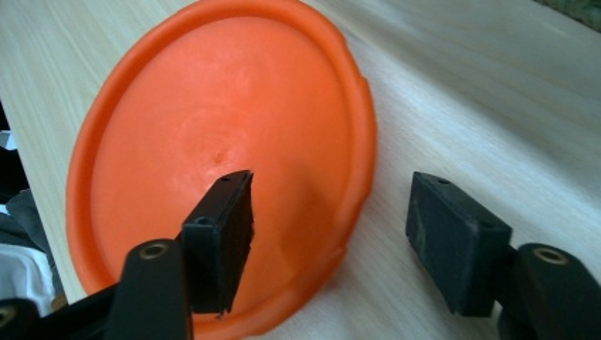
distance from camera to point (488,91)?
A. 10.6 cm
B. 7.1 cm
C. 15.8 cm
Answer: A
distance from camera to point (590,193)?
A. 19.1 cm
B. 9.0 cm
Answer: B
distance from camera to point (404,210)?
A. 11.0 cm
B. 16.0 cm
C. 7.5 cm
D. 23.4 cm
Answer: A
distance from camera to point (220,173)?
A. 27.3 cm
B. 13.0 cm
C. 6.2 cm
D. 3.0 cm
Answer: B
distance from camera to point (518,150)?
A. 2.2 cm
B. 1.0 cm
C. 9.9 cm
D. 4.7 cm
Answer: C
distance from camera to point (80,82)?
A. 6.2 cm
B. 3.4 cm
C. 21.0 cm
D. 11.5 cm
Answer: C
